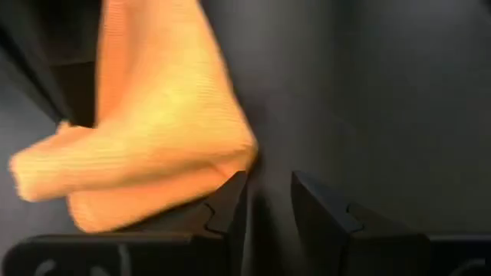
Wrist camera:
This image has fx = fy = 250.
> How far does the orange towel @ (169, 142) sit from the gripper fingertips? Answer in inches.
It measures 2 in.
